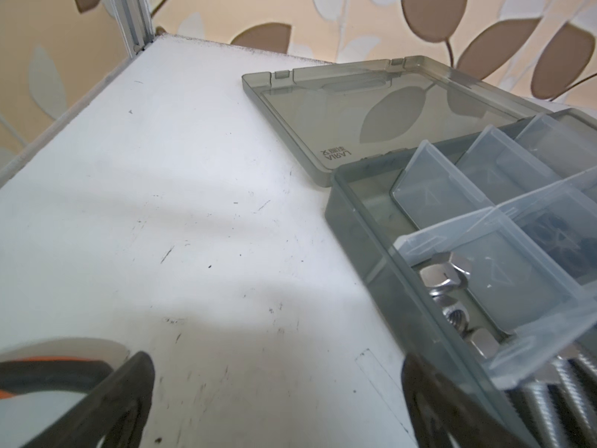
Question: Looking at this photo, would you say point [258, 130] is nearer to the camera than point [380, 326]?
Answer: no

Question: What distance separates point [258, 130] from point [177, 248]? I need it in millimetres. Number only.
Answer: 149

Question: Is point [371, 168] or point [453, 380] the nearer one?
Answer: point [453, 380]

